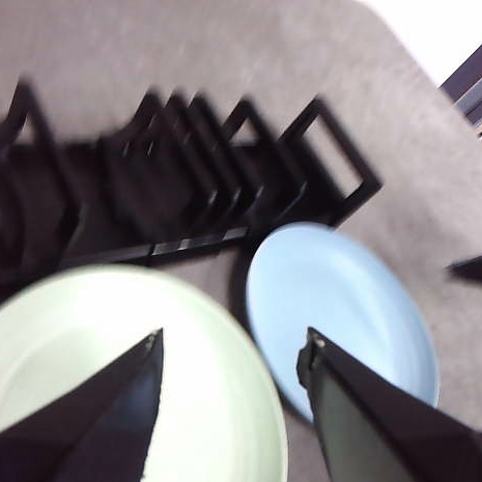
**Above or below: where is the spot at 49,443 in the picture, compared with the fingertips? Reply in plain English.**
The spot at 49,443 appears below the fingertips in the picture.

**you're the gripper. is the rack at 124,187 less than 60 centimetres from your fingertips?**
Yes

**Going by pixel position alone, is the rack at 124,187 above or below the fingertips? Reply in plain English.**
In the 2D image, the rack at 124,187 is above the fingertips.

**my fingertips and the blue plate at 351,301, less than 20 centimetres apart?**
No

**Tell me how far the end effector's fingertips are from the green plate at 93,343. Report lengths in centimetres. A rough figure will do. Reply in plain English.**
21 centimetres from the fingertips.

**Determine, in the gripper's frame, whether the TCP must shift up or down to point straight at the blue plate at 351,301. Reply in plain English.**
For pointing at the blue plate at 351,301, the required vertical shift in the gripper's own frame is down.

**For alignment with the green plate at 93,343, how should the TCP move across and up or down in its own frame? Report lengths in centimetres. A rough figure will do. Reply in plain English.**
Move the gripper 9 centimetres to the left and 10 centimetres down.

